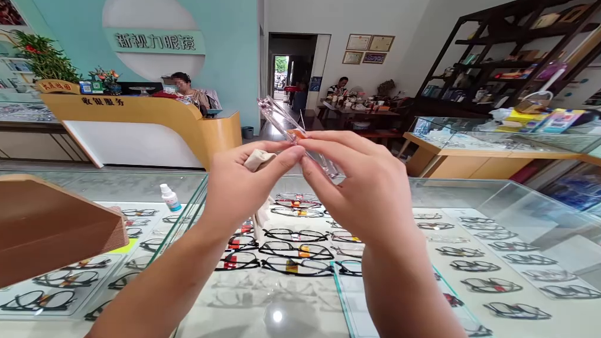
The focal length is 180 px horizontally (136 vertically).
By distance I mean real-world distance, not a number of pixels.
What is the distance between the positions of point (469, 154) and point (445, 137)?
343mm

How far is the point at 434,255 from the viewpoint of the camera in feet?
2.29

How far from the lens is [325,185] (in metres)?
0.17

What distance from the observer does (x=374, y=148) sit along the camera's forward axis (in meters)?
0.17

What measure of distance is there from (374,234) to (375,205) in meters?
0.04

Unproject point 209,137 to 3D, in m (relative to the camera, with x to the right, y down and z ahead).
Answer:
(-0.981, -0.454, 1.849)

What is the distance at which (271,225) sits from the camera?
27.76 inches

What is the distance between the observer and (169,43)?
2221 millimetres

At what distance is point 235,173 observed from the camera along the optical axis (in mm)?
170

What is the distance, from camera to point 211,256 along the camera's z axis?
18.6cm

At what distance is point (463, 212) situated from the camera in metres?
0.97

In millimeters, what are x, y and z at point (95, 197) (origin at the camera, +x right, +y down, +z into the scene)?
(-951, 178, 727)

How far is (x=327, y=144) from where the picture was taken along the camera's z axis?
17.7cm

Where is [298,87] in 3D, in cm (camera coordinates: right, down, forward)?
(-9.8, -338.2, 576.9)

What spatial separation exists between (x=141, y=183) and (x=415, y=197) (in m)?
1.37

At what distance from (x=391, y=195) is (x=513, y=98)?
3.05 m
